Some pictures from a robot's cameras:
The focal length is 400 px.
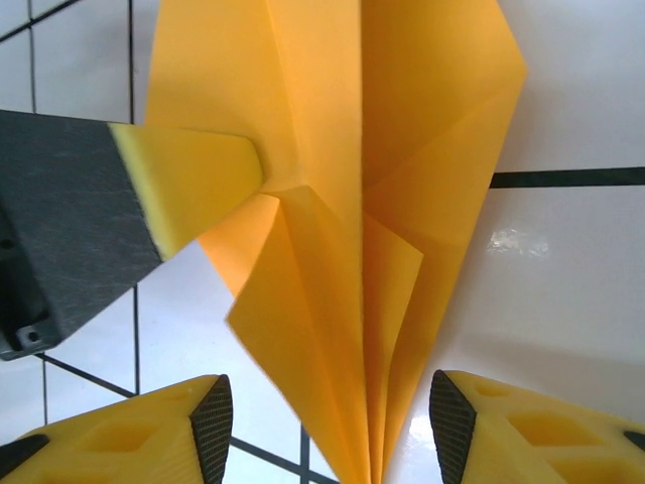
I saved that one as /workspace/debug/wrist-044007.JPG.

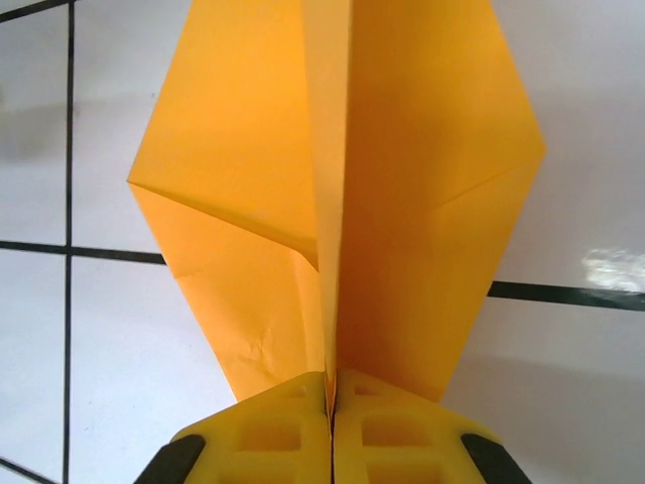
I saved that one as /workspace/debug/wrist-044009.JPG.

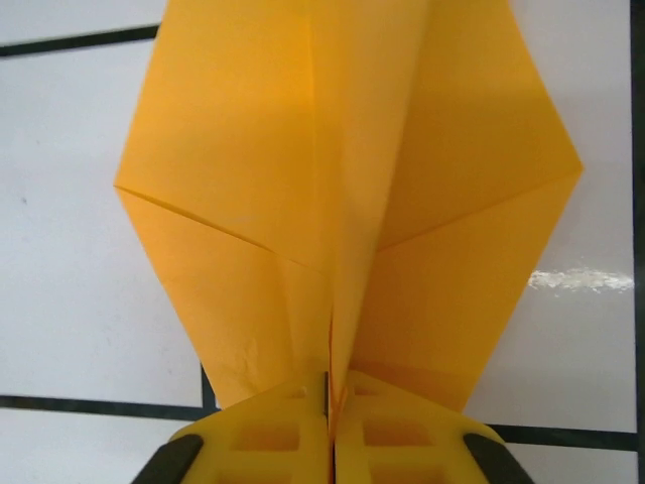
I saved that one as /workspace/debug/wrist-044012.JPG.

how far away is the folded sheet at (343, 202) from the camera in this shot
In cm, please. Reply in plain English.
Estimated at 9.3 cm.

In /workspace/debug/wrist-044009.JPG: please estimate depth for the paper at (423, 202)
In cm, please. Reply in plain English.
Approximately 9.8 cm.

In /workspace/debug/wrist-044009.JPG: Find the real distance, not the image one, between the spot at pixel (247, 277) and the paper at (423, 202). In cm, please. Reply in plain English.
The distance is about 5.4 cm.

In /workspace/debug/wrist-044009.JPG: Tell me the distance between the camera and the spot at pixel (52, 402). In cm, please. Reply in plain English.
16.7 cm.

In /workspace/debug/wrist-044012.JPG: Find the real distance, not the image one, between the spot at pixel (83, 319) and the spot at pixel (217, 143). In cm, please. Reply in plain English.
Approximately 6.1 cm.

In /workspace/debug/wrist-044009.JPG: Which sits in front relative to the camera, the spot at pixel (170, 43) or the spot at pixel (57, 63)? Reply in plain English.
The spot at pixel (170, 43) is closer to the camera.

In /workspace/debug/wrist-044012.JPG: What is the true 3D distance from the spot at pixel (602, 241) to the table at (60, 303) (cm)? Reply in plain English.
Straight line: 13.6 cm.

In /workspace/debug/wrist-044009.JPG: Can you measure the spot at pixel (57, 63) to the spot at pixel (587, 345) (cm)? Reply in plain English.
~20.5 cm

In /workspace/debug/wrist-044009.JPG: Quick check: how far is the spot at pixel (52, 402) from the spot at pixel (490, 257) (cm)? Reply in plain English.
~18.1 cm

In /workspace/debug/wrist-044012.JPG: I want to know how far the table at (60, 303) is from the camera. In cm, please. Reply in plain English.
Its depth is about 11.0 cm.

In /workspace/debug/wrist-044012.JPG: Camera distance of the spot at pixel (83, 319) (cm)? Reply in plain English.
10.9 cm, roughly.

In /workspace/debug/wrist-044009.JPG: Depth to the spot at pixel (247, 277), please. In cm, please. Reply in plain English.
Close to 11.5 cm.

